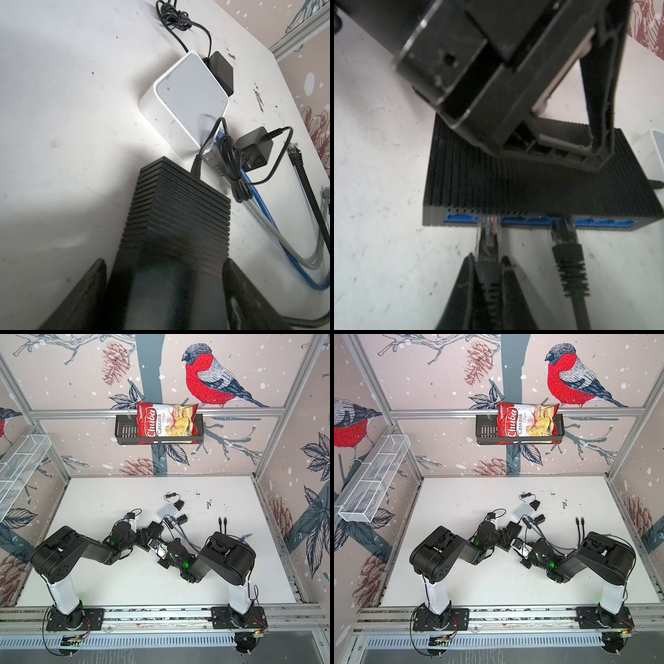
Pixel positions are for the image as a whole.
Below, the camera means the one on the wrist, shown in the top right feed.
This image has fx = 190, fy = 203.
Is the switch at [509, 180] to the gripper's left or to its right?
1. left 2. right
2
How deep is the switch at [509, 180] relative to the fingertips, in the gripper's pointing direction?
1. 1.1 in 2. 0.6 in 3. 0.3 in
1
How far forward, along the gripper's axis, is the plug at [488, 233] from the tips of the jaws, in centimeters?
0.7 cm
